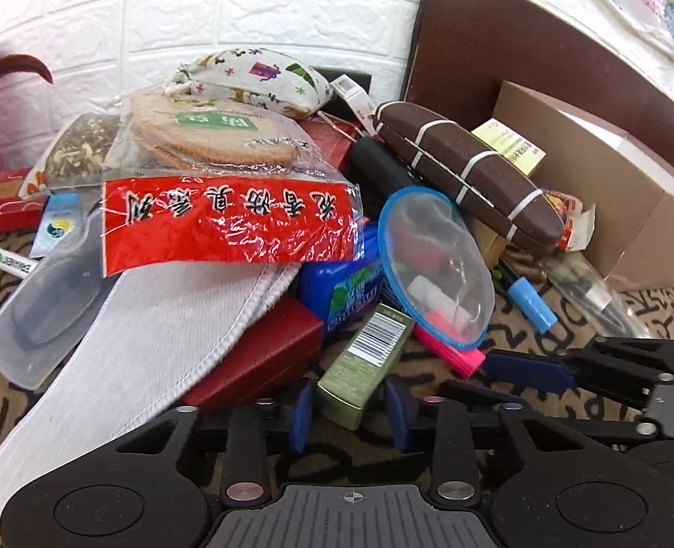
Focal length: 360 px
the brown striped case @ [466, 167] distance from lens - 207 millimeters.
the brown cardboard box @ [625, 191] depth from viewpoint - 234 millimeters.
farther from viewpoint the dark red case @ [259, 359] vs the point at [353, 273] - The point at [353, 273].
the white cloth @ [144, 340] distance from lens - 134 millimeters.
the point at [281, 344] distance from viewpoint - 150 millimeters.
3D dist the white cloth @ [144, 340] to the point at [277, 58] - 248 millimeters.
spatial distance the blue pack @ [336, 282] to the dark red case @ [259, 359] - 49 millimeters.
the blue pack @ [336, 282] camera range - 163 millimeters.
